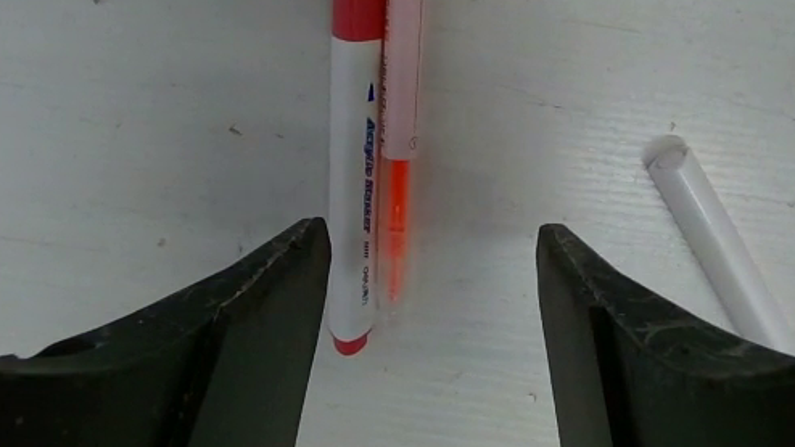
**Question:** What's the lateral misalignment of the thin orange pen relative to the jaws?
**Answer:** 0.006 meters left

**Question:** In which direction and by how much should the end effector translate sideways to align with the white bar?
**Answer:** 0.081 meters right

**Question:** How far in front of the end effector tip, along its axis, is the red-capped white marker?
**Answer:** 0.031 meters

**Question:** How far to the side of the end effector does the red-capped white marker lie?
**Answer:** 0.020 meters left

